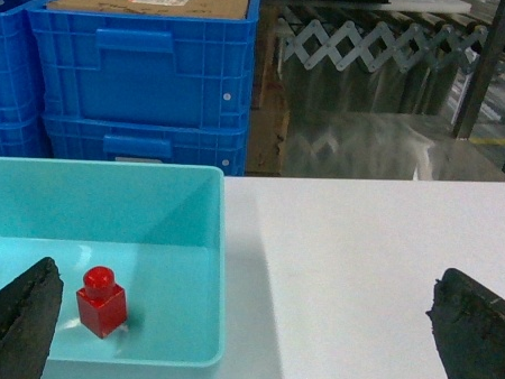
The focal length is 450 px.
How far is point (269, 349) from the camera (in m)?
0.396
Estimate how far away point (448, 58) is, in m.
1.519
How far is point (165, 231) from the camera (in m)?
0.494
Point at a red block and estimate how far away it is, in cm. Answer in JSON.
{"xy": [101, 302], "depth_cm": 37.6}
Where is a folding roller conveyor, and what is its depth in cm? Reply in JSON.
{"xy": [361, 42], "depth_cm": 147.7}
